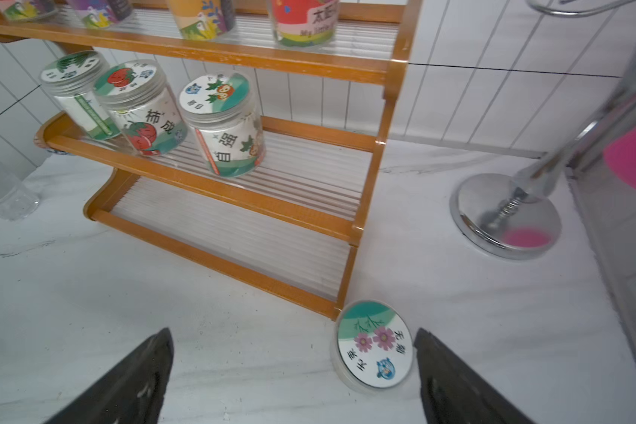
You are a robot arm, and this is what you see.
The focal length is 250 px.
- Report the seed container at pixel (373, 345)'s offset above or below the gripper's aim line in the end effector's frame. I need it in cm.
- Down by 15 cm
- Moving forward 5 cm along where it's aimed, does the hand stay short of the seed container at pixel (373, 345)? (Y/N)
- Y
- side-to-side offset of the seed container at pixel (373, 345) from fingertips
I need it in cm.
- Right by 8 cm
